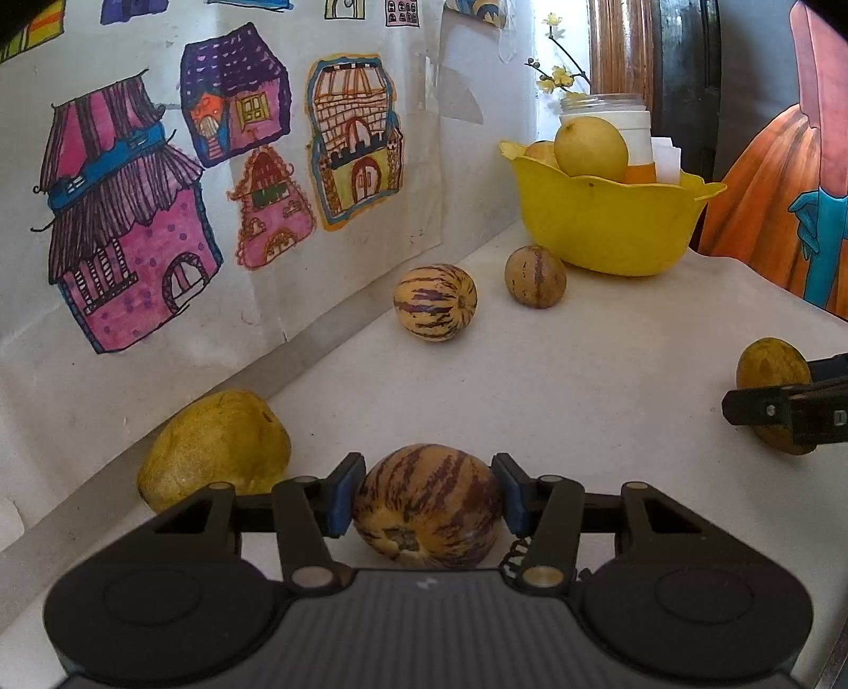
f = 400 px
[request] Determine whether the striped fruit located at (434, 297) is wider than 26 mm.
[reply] yes
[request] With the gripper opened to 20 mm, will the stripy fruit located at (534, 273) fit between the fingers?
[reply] no
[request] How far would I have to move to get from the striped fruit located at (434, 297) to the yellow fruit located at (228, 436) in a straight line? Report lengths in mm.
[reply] about 140 mm
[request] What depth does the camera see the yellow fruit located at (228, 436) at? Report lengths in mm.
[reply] about 135 mm
